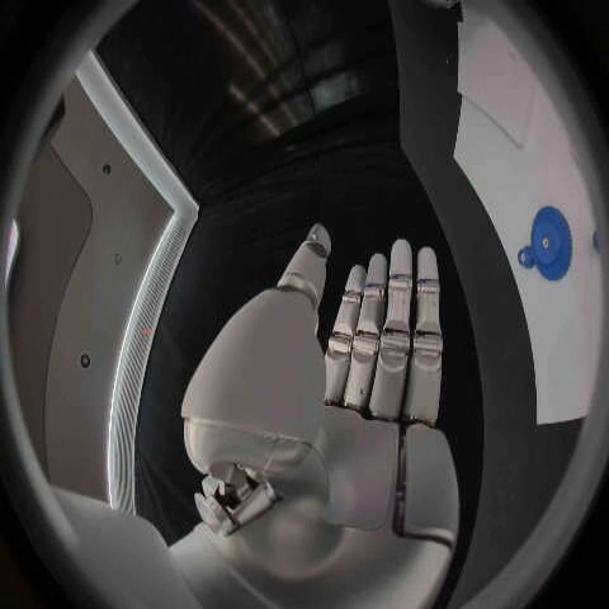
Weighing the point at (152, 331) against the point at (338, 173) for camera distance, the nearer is the point at (338, 173).
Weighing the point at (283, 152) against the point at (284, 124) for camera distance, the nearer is the point at (284, 124).
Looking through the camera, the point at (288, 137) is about 110.6 centimetres away.
